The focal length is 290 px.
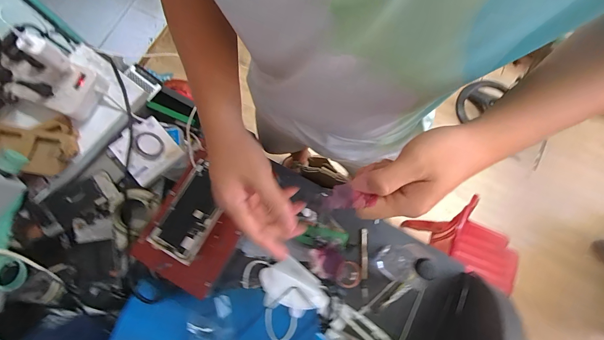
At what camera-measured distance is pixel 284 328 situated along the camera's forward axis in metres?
0.501

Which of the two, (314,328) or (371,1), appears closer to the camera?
(371,1)

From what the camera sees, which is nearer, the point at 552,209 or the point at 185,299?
the point at 185,299

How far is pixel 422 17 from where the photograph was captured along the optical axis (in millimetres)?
205

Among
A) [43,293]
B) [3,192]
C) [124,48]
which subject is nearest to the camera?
[3,192]

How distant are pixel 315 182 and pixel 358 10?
889 mm

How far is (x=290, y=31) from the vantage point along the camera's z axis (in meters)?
0.267

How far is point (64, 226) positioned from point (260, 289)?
1.275 feet

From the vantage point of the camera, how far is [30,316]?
474 millimetres

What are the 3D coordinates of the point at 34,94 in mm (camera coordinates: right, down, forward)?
(-520, -146, 555)

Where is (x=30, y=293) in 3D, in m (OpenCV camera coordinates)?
(-0.493, 0.224, 0.519)

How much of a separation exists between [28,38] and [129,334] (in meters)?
0.528

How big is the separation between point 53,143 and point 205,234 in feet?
1.164

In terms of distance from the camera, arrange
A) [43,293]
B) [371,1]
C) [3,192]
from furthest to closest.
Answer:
[43,293], [3,192], [371,1]

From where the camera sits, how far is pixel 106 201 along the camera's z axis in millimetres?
569

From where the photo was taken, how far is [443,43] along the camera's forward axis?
0.734 ft

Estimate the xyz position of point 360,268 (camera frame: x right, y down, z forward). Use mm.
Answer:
(116, 194, 566)

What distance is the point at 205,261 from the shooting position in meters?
0.514

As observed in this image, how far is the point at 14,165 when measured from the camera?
42.2 centimetres

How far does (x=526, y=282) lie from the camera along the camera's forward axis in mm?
1355

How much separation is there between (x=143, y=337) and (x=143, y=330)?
0.038 ft

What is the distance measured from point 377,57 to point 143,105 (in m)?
0.538

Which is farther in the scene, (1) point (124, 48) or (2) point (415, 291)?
(1) point (124, 48)
